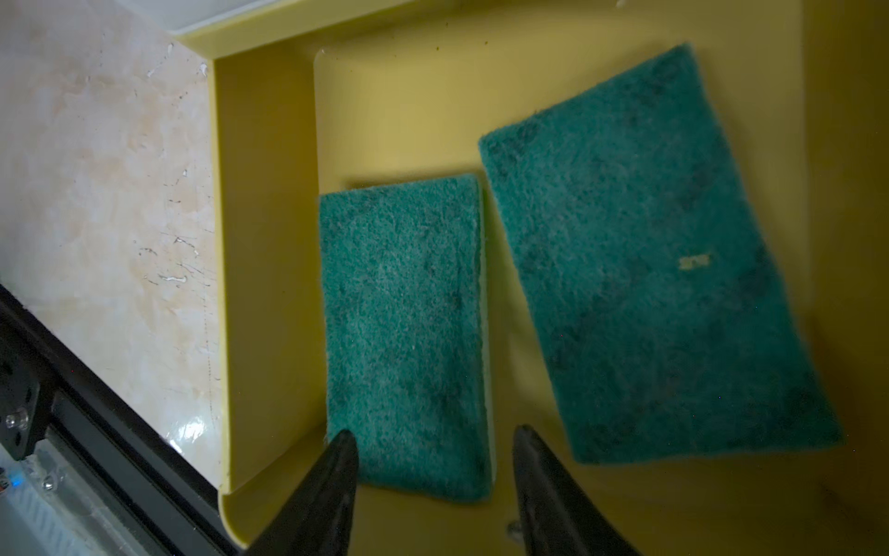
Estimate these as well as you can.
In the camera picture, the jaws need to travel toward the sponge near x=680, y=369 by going up.
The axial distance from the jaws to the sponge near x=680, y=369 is 0.9 cm.
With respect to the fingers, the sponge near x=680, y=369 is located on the right.
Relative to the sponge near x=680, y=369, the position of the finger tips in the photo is lower.
